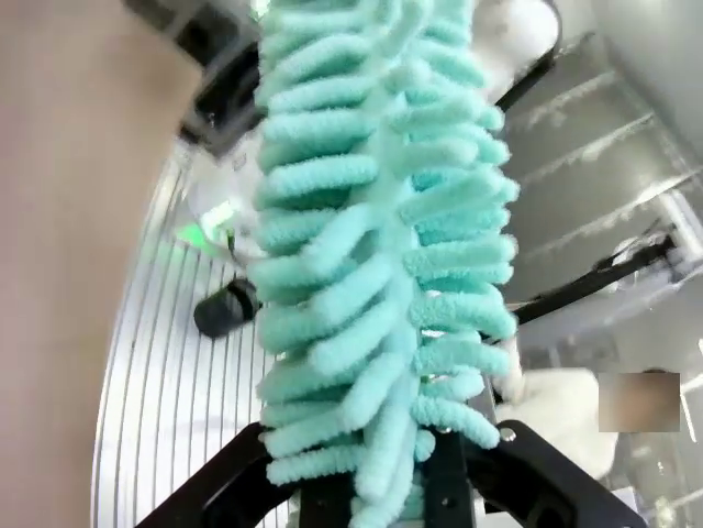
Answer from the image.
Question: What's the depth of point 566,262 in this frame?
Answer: About 2234 mm.

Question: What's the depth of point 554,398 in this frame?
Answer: About 1212 mm.

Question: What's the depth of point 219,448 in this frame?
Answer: About 592 mm.

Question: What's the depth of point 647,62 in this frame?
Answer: About 2061 mm.

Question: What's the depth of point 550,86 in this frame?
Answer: About 2785 mm.

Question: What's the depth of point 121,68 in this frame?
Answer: About 533 mm.

